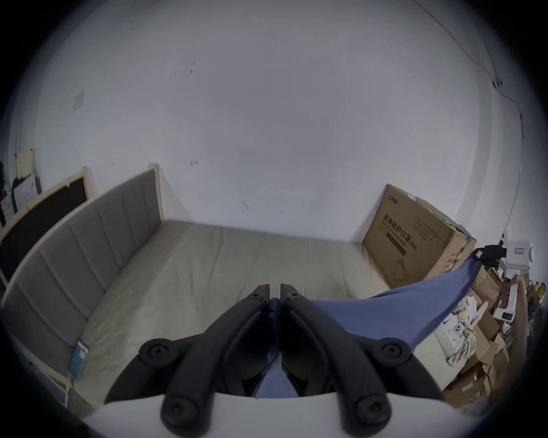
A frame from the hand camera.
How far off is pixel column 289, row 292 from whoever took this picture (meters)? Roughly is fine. 0.10 m.
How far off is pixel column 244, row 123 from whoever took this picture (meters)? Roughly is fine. 0.75 m.
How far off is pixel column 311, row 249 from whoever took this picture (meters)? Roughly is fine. 0.99 m.
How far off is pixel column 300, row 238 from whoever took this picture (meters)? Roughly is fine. 1.07 m.
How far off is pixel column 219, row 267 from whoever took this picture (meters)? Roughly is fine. 0.73 m.
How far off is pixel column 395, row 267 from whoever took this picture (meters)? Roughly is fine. 0.78 m.
